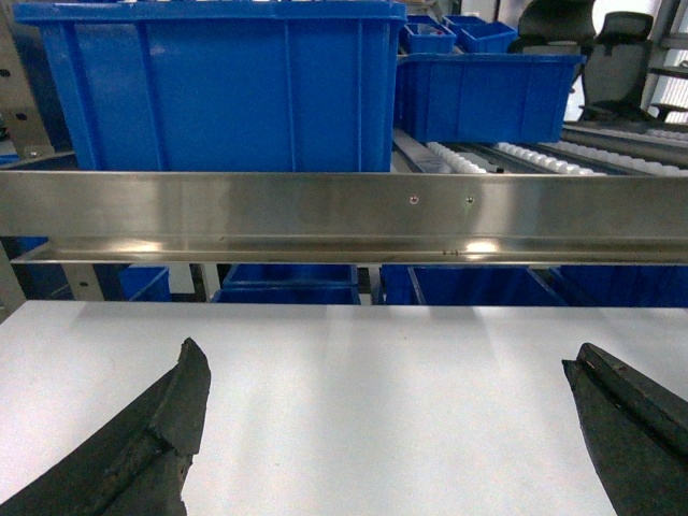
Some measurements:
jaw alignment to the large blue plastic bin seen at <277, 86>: 3 in to the left, then 0 in up
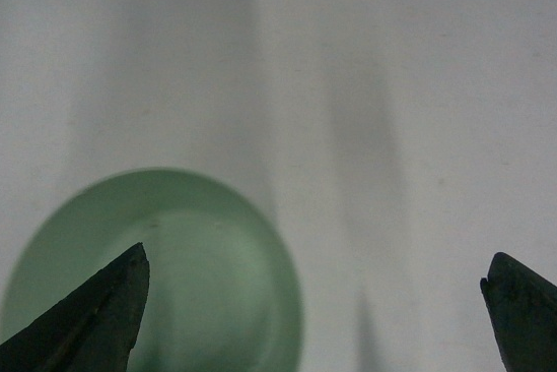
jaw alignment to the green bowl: 2 in to the left, then 4 in down
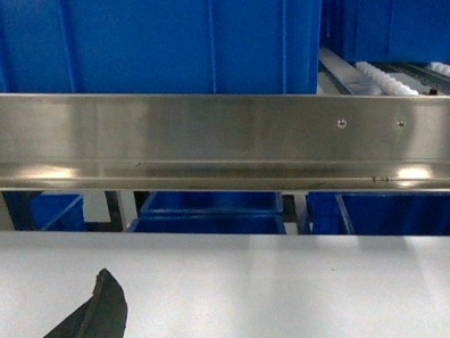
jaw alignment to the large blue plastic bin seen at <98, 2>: 7 in to the left, then 0 in up
